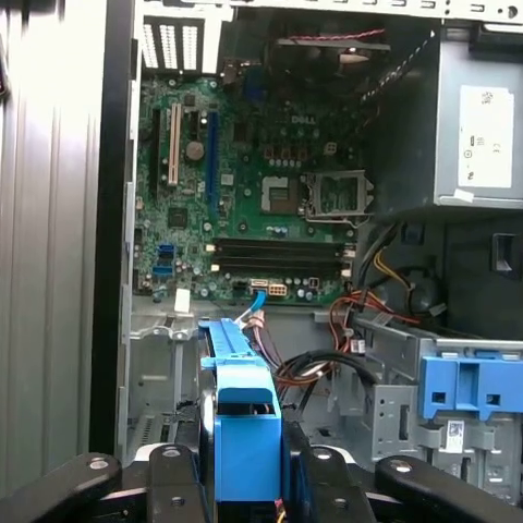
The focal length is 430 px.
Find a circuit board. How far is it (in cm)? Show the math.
Pixel: (222, 229)
Endpoints: (246, 296), (255, 100)
Span in the image = √((255 - 246)² + (296 - 100)²) = 196 px
True span ≈ 21.4 cm
Distance from the camera = focal length · true span / span in the image = 430 · 21.4 / 196 = 46.9 cm
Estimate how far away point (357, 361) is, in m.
0.40
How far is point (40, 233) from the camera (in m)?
0.48
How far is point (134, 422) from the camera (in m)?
0.46
